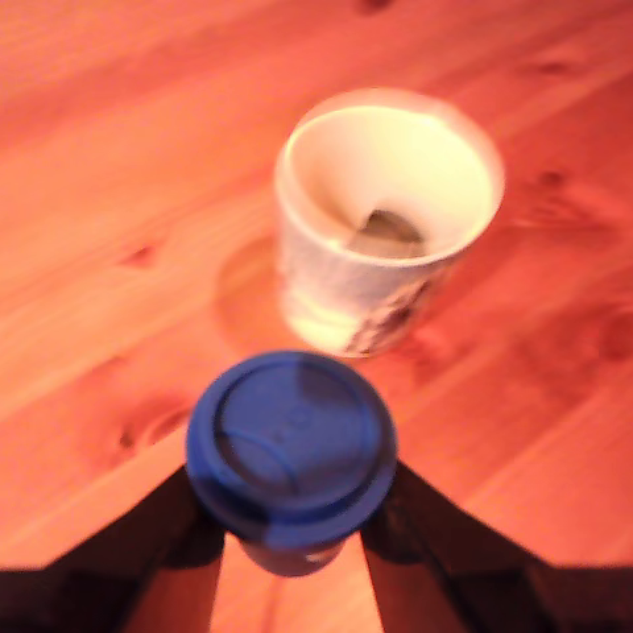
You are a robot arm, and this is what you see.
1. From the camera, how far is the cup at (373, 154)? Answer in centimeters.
26.5 centimeters
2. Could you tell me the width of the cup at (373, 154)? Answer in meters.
0.079 meters
